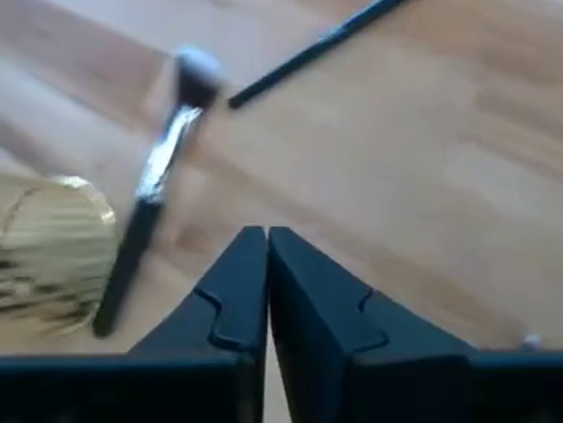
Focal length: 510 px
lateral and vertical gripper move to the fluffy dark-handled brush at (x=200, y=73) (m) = 0.02 to the left, 0.01 up
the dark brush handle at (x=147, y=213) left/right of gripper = left
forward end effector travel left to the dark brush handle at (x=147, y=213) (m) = 0.11
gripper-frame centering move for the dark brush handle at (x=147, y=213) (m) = 0.05 to the left, 0.05 down
